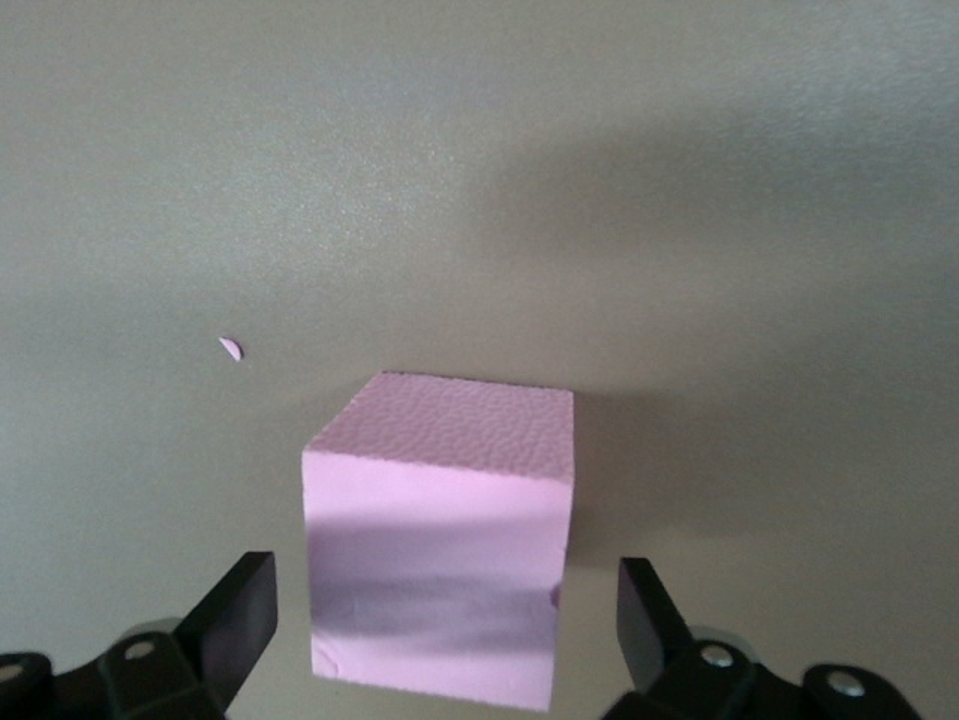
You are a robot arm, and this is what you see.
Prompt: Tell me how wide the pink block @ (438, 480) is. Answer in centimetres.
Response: Roughly 5.8 centimetres

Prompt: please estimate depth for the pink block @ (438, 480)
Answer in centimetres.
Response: Roughly 12.4 centimetres

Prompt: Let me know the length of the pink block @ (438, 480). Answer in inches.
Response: Roughly 3.2 inches

